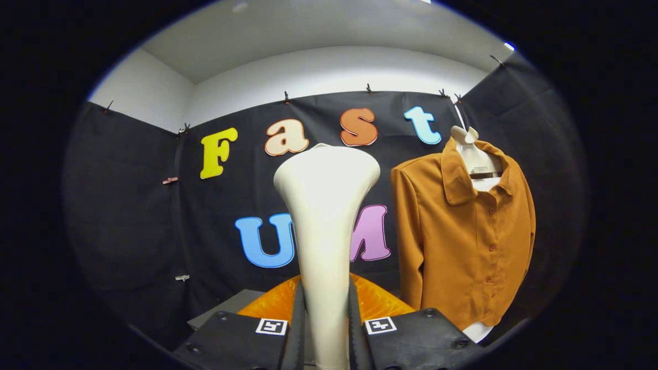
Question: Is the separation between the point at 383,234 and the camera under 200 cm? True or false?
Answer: True.

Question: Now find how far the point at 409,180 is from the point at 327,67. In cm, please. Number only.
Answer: 129.2

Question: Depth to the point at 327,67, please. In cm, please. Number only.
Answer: 110.6

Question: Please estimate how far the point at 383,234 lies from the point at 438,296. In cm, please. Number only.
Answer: 54.0

